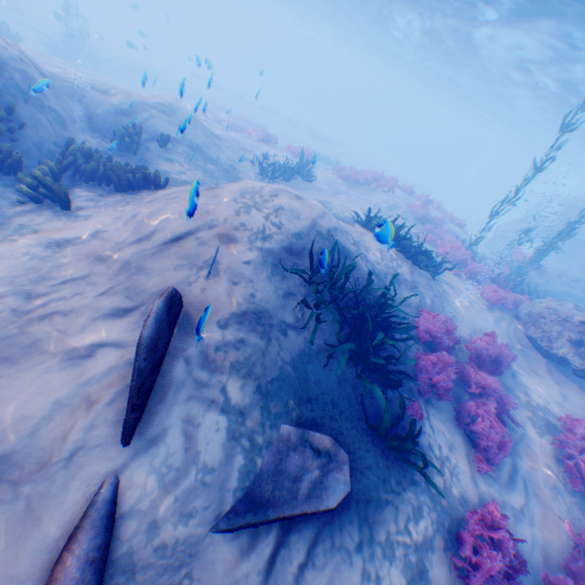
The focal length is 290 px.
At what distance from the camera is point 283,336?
470 centimetres

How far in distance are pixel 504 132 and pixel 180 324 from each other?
2597 inches

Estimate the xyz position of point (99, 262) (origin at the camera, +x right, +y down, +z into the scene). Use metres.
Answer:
(-3.26, -0.50, 4.93)

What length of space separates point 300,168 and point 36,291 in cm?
1391

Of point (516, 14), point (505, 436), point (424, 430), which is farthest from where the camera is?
point (516, 14)

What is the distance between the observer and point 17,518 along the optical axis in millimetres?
2688

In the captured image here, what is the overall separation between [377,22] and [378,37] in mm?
5877

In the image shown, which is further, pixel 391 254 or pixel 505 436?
pixel 391 254

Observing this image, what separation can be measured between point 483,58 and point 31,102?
105ft

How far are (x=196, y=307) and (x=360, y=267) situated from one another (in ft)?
12.4

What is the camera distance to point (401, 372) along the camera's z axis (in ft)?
16.8

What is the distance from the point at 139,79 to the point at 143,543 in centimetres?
3773

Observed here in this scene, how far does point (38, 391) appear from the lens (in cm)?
328

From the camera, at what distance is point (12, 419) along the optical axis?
10.1ft

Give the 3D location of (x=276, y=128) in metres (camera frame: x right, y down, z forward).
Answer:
(-1.86, -19.04, 33.94)

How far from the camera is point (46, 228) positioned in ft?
18.2

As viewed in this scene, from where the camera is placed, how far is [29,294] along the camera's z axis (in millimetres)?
4203

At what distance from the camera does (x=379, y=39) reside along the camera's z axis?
35.5 metres

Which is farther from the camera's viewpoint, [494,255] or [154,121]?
[494,255]

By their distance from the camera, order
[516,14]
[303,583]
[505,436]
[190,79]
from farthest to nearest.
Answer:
[190,79]
[516,14]
[505,436]
[303,583]

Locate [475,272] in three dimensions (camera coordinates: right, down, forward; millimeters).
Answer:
(7901, -847, 12609)

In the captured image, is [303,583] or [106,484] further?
[303,583]

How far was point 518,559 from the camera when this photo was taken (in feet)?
13.9
